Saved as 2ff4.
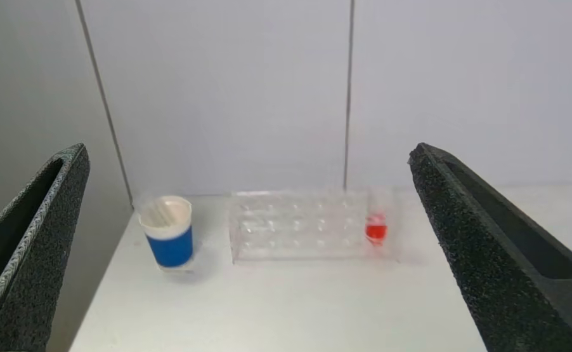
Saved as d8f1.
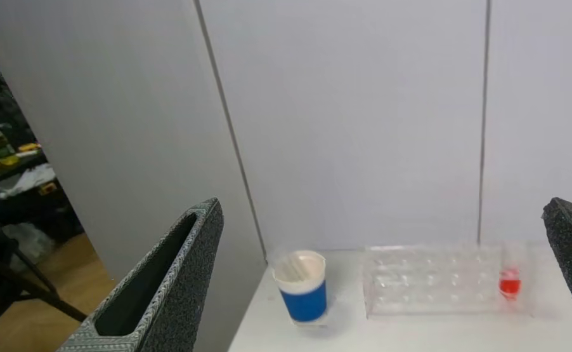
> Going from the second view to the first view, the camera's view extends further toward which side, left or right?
right
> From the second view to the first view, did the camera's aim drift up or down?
down
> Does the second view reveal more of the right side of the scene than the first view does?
no
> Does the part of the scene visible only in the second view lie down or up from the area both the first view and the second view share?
up
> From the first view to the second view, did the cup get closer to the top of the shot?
no
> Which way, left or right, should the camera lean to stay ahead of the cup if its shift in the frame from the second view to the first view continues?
left
